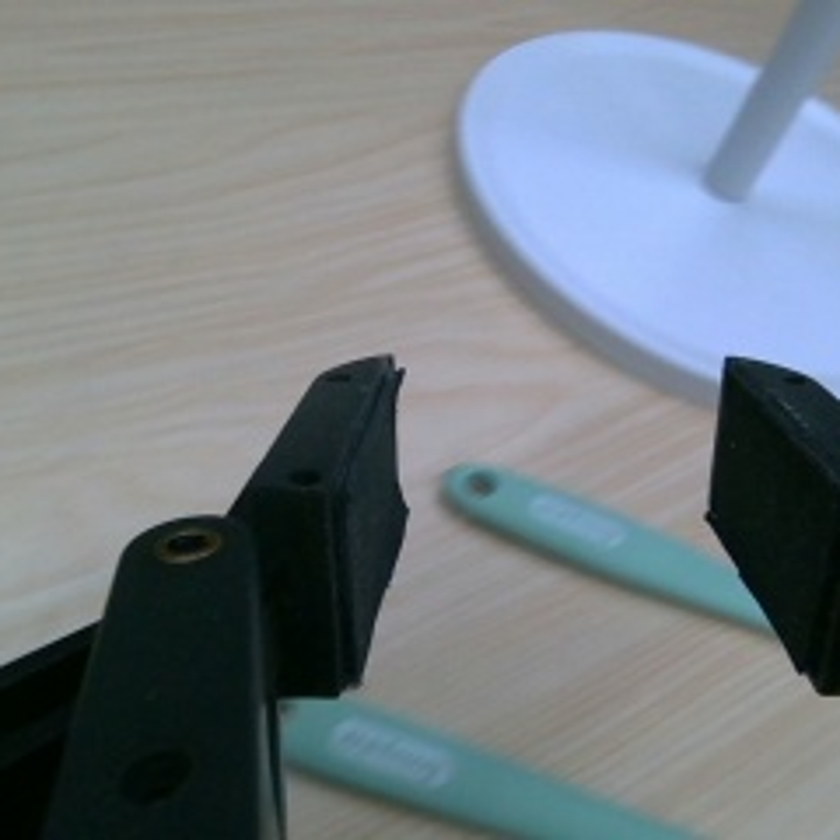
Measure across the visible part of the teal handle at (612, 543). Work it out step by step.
Actual size ≈ 1.6 cm
Edge pixels: (599, 576), (623, 517)
Size in the image = √((623 − 599)² + (576 − 517)²) = 64 px
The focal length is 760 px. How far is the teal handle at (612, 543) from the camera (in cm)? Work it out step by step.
Depth = focal length × actual size / size in the image = 760 × 1.6 / 64 = 19.0 cm
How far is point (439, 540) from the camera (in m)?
0.19
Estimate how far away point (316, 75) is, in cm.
28.7
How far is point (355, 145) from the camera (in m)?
0.27
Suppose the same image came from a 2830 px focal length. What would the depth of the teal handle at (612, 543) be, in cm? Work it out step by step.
Depth = focal length × actual size / size in the image = 2830 × 1.6 / 64 = 70.8 cm
